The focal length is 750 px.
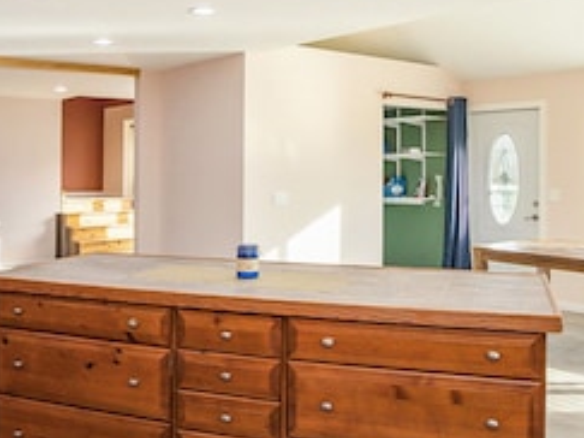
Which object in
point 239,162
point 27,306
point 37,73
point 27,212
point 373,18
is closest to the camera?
point 27,306

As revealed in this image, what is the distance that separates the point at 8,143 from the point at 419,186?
17.6 ft

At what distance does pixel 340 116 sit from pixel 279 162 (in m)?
0.78

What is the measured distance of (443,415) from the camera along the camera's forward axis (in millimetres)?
2504

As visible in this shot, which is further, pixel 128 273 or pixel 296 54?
pixel 296 54

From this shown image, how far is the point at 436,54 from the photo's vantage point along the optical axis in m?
7.19

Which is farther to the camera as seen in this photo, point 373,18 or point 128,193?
point 128,193

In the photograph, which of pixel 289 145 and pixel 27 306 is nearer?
pixel 27 306

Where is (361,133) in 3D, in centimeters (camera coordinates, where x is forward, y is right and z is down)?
(673, 62, -78)

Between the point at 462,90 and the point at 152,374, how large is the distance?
230 inches

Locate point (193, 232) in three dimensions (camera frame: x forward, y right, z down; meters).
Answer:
(6.60, -0.88, 0.10)

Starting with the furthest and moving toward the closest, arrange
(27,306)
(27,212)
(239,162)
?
(27,212), (239,162), (27,306)

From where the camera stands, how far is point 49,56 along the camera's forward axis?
6.45 metres

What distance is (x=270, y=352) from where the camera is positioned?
2.70m

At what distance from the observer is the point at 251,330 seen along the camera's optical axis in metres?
2.72

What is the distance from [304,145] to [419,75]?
1698 millimetres

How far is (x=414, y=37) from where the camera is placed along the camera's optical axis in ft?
22.4

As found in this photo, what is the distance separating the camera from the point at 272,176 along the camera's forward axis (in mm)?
6133

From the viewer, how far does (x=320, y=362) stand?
8.67 feet

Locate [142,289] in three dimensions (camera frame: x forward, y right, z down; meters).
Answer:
(2.87, -0.58, 0.27)

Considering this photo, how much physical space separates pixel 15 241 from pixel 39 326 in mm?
7172

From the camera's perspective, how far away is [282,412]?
2697 mm

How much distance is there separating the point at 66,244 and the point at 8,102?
2.02 meters
